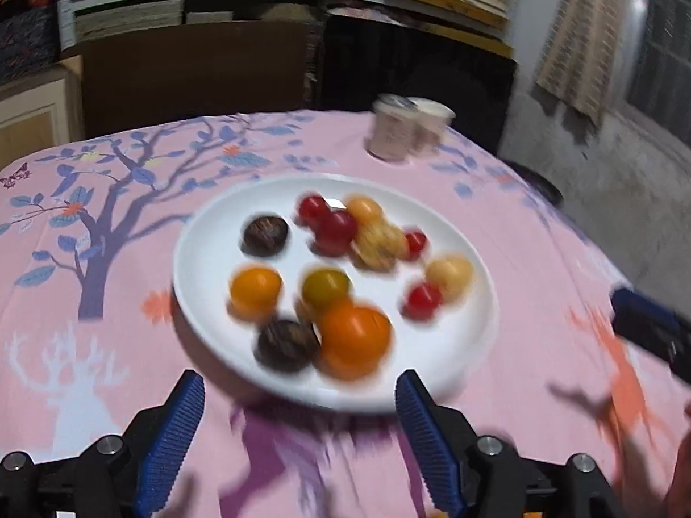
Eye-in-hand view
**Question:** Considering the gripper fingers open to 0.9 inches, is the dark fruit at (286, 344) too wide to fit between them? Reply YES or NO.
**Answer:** YES

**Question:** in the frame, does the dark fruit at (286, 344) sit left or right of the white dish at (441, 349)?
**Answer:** left

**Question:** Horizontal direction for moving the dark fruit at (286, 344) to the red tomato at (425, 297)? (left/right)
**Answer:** right

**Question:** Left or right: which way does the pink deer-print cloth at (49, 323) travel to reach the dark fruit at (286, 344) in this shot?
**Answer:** right

